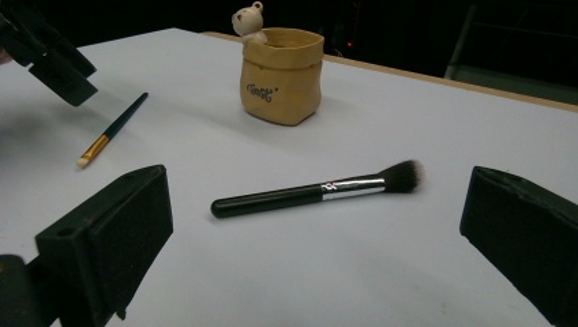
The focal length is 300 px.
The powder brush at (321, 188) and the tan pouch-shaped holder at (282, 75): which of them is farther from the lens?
tan pouch-shaped holder
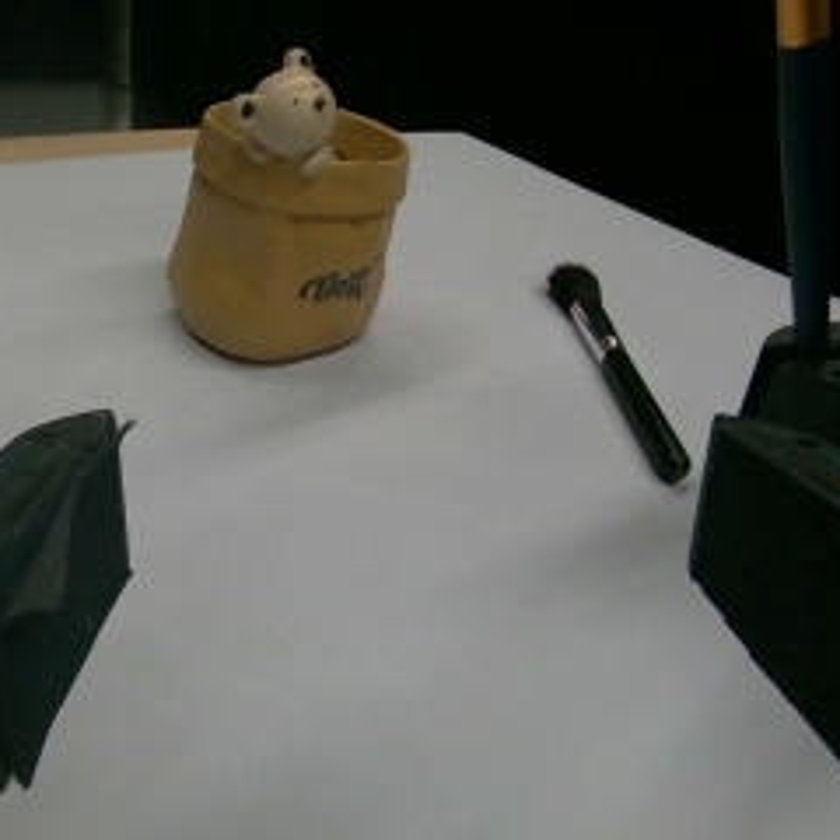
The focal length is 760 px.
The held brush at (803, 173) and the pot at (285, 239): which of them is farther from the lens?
pot
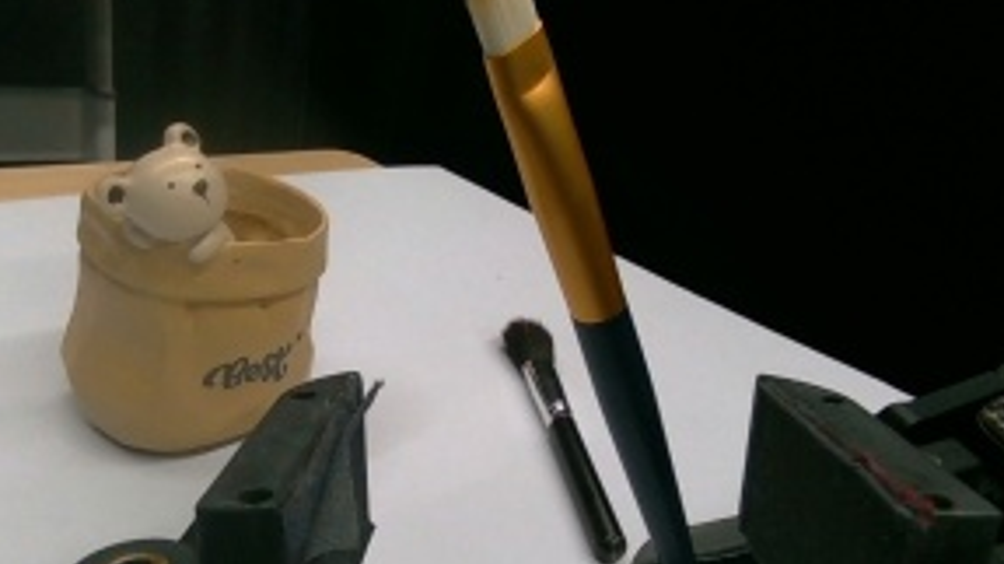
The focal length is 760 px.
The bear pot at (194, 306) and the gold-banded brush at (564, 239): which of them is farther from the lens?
bear pot
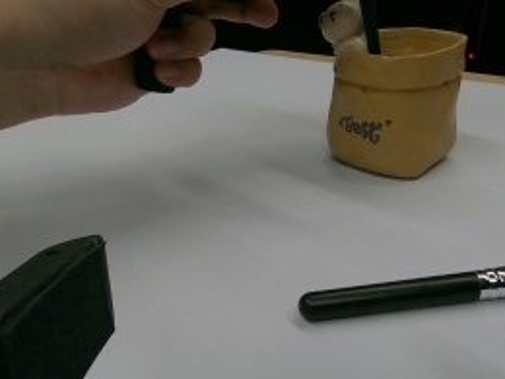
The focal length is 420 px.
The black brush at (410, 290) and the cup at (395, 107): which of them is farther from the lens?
cup
